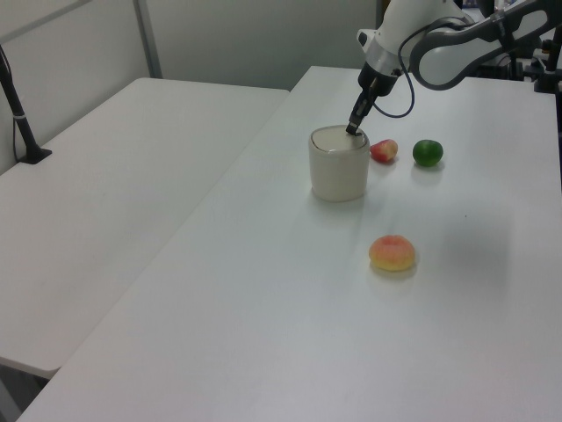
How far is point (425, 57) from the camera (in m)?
0.916
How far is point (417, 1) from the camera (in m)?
0.945
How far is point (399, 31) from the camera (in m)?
0.987
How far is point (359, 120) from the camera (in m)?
1.130
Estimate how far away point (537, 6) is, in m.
0.831
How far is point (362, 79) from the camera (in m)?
1.096
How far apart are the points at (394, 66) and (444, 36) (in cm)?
14.6
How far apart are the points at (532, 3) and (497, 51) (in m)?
0.086
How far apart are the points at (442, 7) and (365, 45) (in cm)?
17.1
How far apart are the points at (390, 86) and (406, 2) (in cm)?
17.9
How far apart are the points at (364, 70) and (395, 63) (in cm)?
7.3
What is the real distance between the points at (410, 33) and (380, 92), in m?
0.141
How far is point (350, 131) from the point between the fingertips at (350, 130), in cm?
1.6
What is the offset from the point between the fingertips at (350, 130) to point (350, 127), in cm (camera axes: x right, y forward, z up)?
-0.3, -2.3, 0.4
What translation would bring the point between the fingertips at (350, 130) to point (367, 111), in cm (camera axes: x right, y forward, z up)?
2.7, -6.8, 3.1
